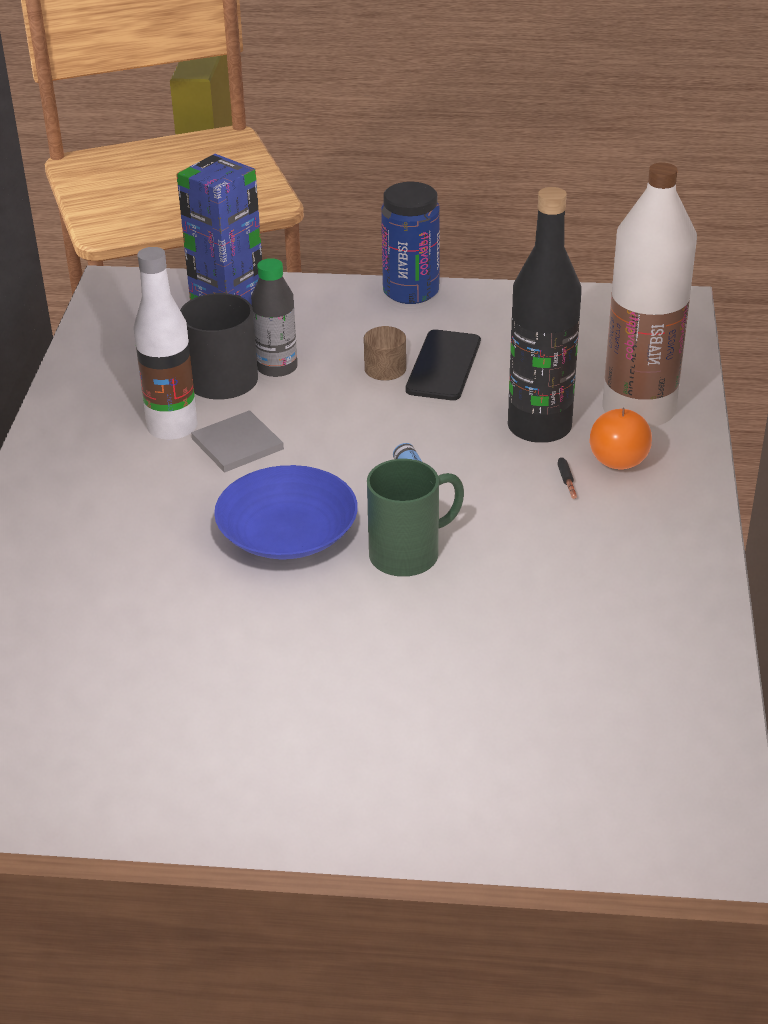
Q: From where this photo was taken, how far away is the tile @ (237,441)?
A: 6.1 ft
Q: Which has the larger distance to the camera, the phone @ (443,365) or the spot at (577,875)?
A: the phone @ (443,365)
Q: How far is the mug @ (221,350) from me, looking through this camera?
A: 6.2 ft
Q: Distance of the box @ (220,227) from the lens?
A: 6.4 ft
Q: Depth check: is the spot at (638,404) in front of the spot at (727,105) from the camera's point of view? Reply YES or NO.
A: YES
Q: If you measured from the camera, would the spot at (597,299) or the spot at (678,259) be closer?
A: the spot at (678,259)
Q: At what distance from the camera does the spot at (731,357) appear?
A: 11.3 ft
Q: How far away does the spot at (224,334) sit from the point where this was shot?
A: 6.2 ft
